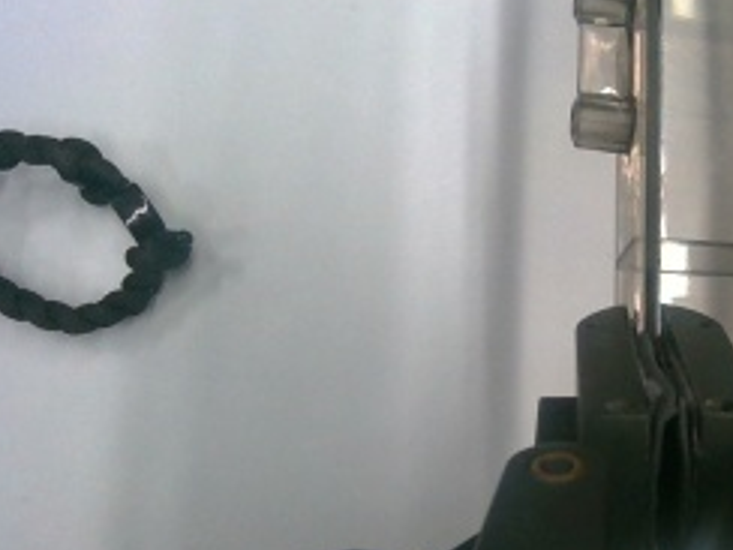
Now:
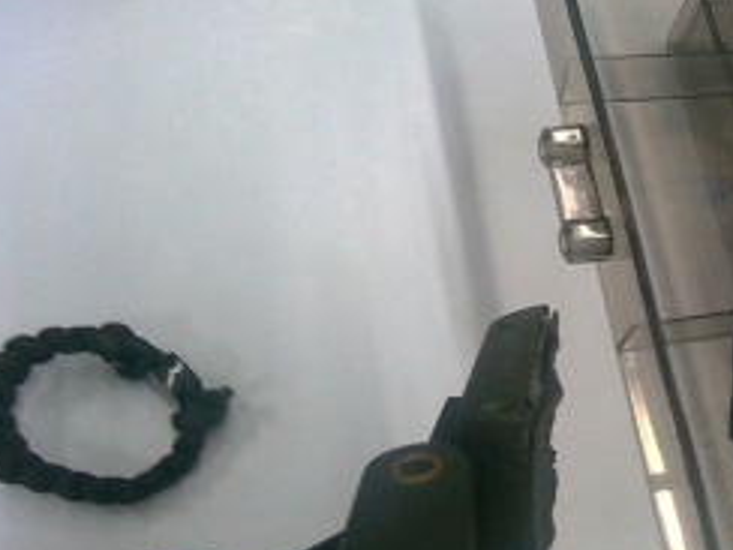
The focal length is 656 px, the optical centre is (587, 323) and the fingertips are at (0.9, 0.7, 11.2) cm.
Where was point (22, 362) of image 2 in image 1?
out of view
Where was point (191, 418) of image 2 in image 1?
[147, 257]
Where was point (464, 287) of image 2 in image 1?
[488, 164]
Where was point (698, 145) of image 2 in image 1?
out of view
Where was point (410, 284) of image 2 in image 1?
[421, 154]
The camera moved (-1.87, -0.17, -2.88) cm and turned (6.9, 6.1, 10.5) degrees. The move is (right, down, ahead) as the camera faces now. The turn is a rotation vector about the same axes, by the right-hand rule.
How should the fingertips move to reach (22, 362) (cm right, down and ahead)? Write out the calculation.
Same point in image 1: out of view, so can't triangulate
Depth by eye ≈ 17.5 cm
Right of the camera ≈ -15.3 cm
Down from the camera ≈ 1.0 cm
Offset = (right, down, depth) − fingertips = (-15.3, 1.0, 17.5) − (0.9, 0.7, 11.2) = (-16.2, 0.3, 6.3) cm
Between the fingers? no
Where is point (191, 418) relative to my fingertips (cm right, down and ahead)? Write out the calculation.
Same point in image 1: (147, 257)
Lens distortion: small
Corrected for the turn = (147, 257) rotated by (-6.9, -6.1, -10.5) degrees = (39, 429)
Parallax in x = 39 − 191 = -152 px
Pixels from centre = 39 − 587 = -548 px
Depth = (focal length × move right − pixels from centre × move ahead) ÷ parallax = (656 × (-1.87) − (-548) × (-2.88)) ÷ (-152) = (-1226.72 − 1578.24) ÷ (-152) = -2804.96 ÷ (-152) = 18.5 cm
Right of the camera = (x − centre x) × depth ÷ focal length = (191 − 587) × 18.5 ÷ 656 = -11.2 cm
Down from the camera = (y − centre y) × depth ÷ focal length = (418 − 323) × 18.5 ÷ 656 = 2.7 cm
Offset = (right, down, depth) − fingertips = (-11.2, 2.7, 18.5) − (0.9, 0.7, 11.2) = (-12.1, 2.0, 7.3) cm
Between the fingers? no
